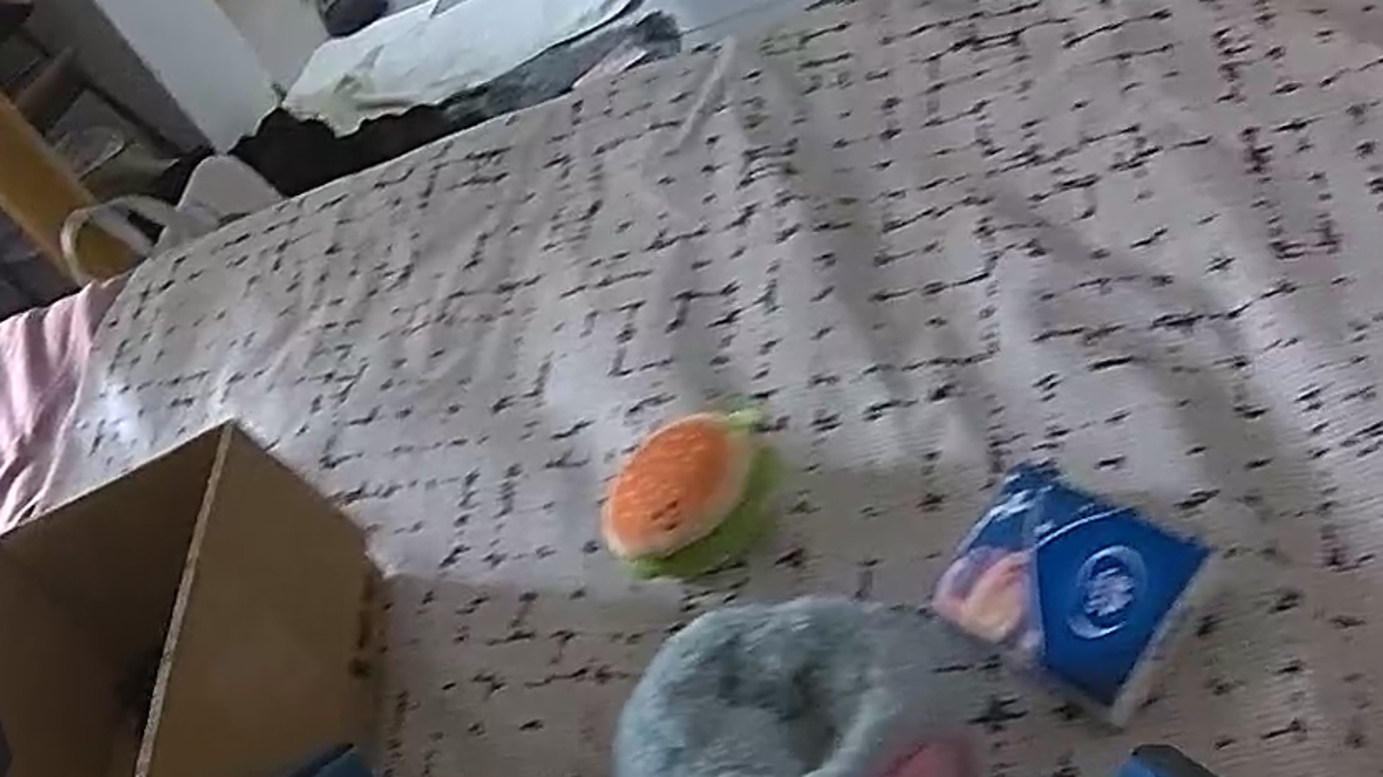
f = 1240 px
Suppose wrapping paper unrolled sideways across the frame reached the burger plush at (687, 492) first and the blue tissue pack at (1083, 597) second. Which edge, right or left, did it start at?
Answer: left
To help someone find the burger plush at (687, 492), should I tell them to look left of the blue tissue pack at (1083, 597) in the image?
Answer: yes
